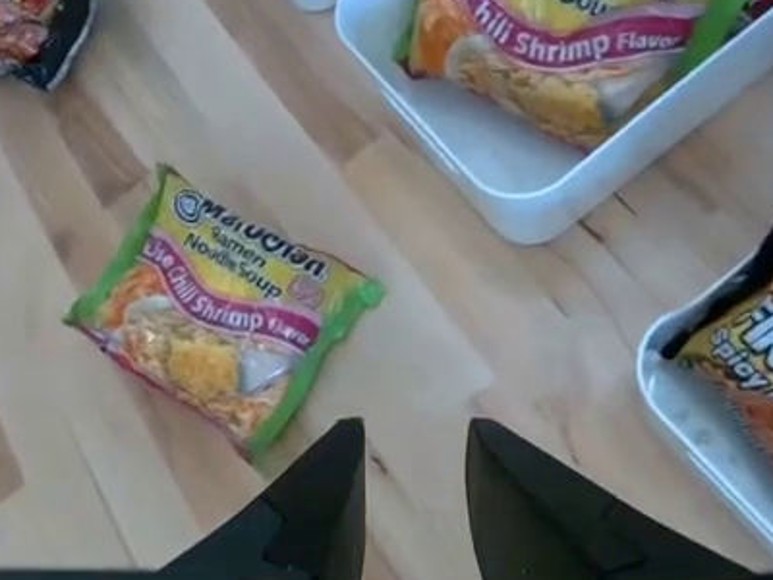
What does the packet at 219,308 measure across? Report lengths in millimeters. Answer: 97
